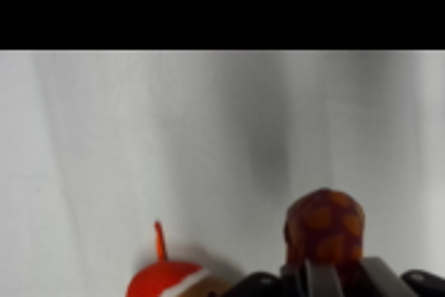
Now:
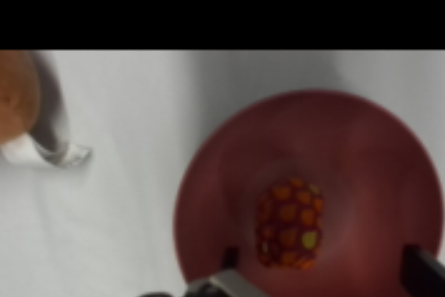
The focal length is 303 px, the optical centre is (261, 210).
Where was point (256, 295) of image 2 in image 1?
on the gripper
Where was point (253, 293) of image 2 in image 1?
on the gripper
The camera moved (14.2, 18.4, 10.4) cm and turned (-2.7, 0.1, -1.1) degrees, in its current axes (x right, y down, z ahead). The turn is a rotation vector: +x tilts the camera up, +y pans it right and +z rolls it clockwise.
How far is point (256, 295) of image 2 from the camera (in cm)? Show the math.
In image 1: it moves with the camera, so can't triangulate
Depth by eye ≈ 9.6 cm
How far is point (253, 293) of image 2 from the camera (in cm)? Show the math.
In image 1: it moves with the camera, so can't triangulate
Depth by eye ≈ 9.8 cm
